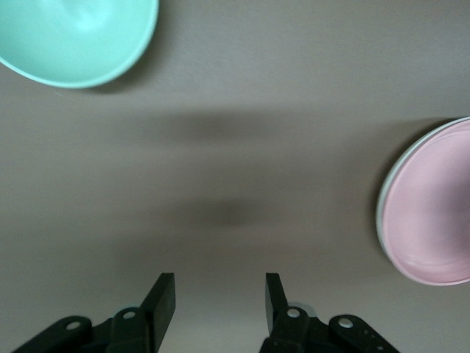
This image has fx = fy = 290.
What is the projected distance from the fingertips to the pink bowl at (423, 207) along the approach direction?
About 6.4 in
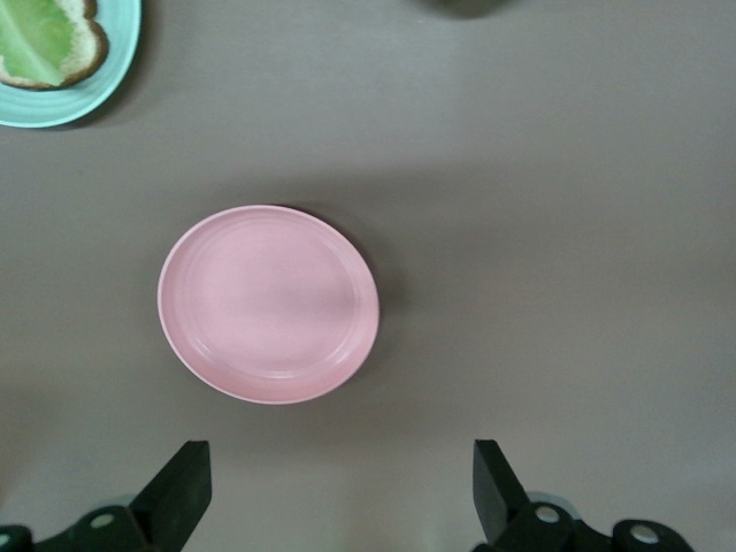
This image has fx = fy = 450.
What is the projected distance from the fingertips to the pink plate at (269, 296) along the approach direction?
About 10.2 in
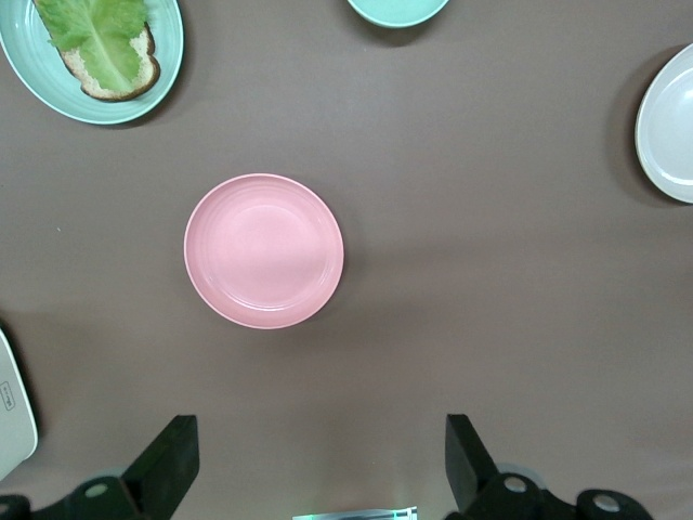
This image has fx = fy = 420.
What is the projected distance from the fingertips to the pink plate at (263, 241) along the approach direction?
About 14.9 in
